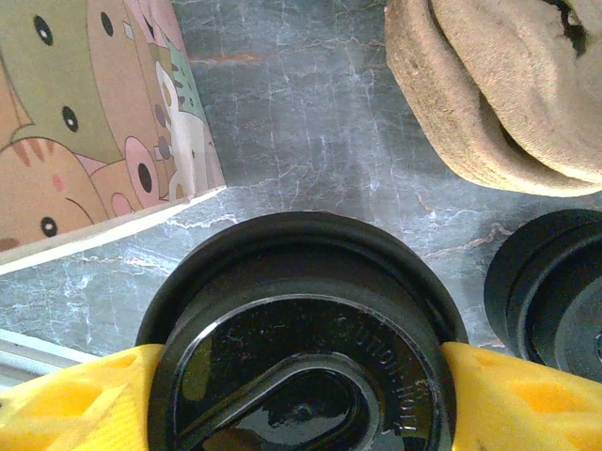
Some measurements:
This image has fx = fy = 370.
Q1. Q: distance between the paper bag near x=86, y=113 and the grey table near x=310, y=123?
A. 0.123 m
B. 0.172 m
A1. A. 0.123 m

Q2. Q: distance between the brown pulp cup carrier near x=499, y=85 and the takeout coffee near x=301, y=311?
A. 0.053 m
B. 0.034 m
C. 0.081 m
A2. C. 0.081 m

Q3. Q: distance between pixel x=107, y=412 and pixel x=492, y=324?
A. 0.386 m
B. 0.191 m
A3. B. 0.191 m

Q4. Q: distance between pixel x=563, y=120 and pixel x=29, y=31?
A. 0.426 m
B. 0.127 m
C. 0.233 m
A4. B. 0.127 m

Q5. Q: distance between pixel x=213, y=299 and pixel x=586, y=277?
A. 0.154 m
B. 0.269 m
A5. A. 0.154 m

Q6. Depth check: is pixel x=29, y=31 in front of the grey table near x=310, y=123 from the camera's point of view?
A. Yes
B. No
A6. A. Yes

